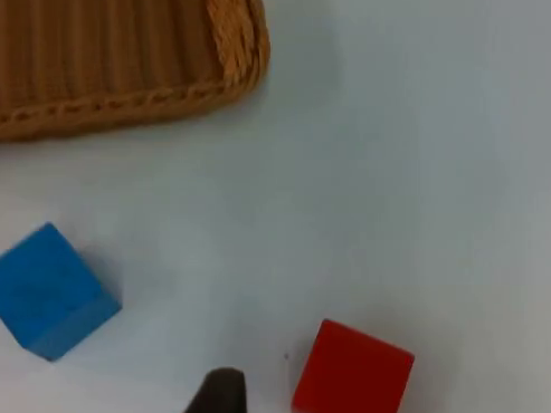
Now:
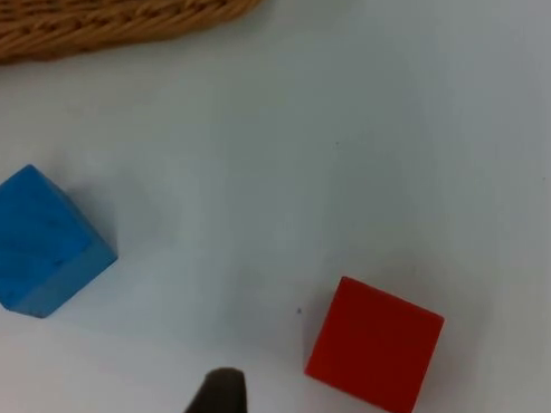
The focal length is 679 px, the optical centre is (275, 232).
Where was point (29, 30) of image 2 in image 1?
[54, 111]
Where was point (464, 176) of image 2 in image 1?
[430, 238]
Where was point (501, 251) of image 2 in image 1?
[464, 303]
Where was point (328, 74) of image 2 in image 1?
[310, 151]
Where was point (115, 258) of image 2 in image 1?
[119, 308]
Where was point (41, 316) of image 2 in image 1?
[52, 359]
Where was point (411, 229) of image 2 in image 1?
[385, 284]
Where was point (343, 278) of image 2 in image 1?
[324, 321]
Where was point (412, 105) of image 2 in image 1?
[384, 177]
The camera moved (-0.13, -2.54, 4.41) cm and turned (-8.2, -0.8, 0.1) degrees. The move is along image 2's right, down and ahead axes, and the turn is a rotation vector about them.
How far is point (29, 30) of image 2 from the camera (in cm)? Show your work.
In image 1: (54, 111)
Lens distortion: small
With the camera's turn undone = (54, 111) rotated by (8.2, 0.8, -0.1) degrees = (56, 9)
Parallax in x = 56 − 29 = 27 px
Pixels from centre = 56 − 275 = -219 px
Depth = (focal length × move right − pixels from centre × move ahead) ÷ parallax = (679 × (-0.13) − (-219) × 4.41) ÷ 27 = (-88.27 − (-965.79)) ÷ 27 = 877.52 ÷ 27 = 32.5 cm
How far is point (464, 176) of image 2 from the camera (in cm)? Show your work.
In image 1: (430, 238)
Lens distortion: small
With the camera's turn undone = (430, 238) rotated by (8.2, 0.8, -0.1) degrees = (441, 140)
Parallax in y = 140 − 176 = -36 px
Pixels from centre = 140 − 232 = -92 px
Depth = (focal length × move down − pixels from centre × move ahead) ÷ parallax = (679 × (-2.54) − (-92) × 4.41) ÷ (-36) = (-1724.66 − (-405.72)) ÷ (-36) = -1318.94 ÷ (-36) = 36.6 cm
